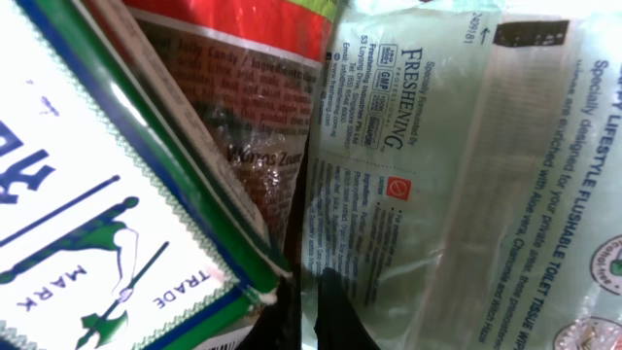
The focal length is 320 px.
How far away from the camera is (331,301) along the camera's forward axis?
73 mm

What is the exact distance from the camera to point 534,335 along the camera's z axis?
0.076 m

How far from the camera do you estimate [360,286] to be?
3.81 inches

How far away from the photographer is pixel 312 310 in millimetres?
101

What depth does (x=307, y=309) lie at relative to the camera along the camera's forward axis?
3.97 inches

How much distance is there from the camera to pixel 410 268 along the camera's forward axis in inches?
3.62

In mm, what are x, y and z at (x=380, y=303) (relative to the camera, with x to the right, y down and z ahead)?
(21, 40, 97)

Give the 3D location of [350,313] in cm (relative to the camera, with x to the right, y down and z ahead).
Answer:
(0.8, 3.0, 6.8)

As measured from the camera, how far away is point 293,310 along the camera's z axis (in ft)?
0.252

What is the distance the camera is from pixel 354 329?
0.202 feet

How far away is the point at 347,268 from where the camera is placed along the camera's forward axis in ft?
0.317

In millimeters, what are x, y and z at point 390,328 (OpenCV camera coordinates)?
(25, 48, 98)
